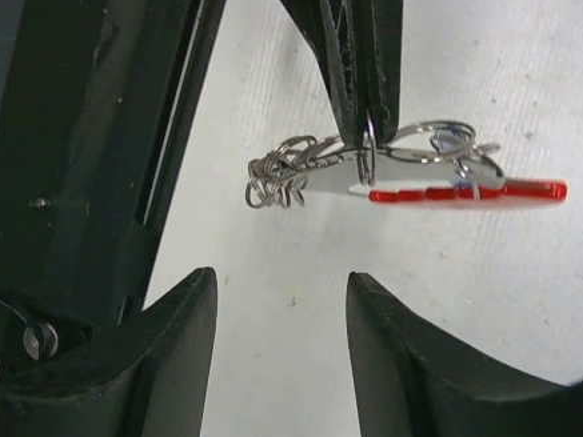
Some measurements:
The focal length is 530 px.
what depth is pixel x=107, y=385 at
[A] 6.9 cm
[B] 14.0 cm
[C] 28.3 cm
A
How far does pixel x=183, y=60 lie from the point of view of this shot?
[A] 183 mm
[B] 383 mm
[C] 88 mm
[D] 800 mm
B
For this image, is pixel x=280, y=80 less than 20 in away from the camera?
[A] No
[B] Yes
B
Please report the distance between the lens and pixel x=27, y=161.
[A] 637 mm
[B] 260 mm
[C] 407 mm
C
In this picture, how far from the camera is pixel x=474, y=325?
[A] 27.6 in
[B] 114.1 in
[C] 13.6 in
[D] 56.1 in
C
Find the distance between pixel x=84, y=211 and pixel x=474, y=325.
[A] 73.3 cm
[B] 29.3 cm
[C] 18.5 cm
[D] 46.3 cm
B
